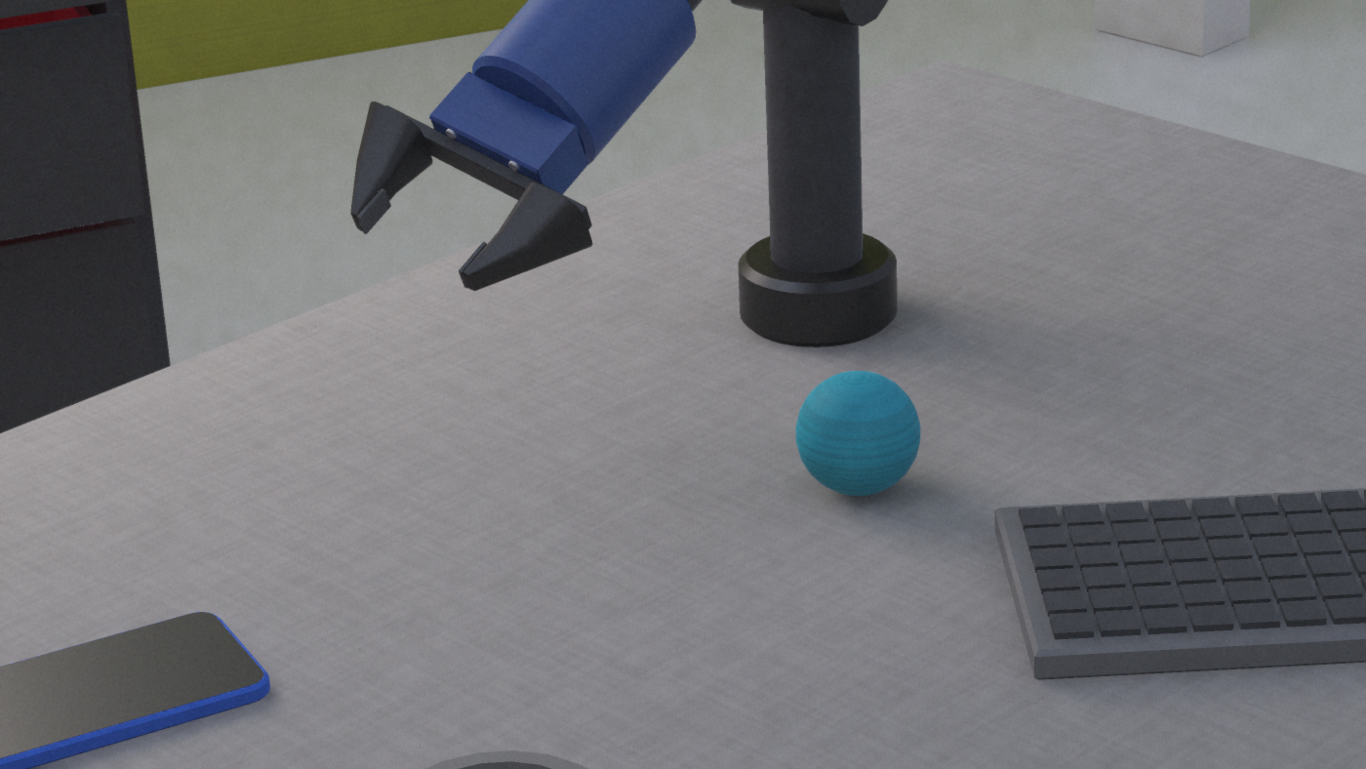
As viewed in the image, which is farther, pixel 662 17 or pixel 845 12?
pixel 845 12

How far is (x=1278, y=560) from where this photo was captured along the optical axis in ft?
4.364

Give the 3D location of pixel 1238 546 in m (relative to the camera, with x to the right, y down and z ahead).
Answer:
(0.236, 0.069, 1.343)

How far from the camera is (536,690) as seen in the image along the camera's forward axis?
1292mm

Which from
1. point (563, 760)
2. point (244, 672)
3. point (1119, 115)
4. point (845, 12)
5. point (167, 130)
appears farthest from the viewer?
point (167, 130)

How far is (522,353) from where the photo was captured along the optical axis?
5.234 ft

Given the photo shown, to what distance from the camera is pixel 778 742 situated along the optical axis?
4.093 ft

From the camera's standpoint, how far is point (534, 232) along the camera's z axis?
50.69 inches

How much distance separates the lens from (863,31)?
13.731 ft

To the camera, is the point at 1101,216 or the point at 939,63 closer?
the point at 1101,216

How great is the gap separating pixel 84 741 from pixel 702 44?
2.978 meters

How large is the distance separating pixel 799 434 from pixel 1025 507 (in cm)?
10.9

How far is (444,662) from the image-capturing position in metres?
1.316

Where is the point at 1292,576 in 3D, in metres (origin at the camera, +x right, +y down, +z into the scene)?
(0.255, 0.080, 1.319)

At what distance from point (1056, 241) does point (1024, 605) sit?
427mm

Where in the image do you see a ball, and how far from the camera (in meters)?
[858, 432], 1.403 meters

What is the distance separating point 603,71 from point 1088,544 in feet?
0.948

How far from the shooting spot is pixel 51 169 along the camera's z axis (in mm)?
2233
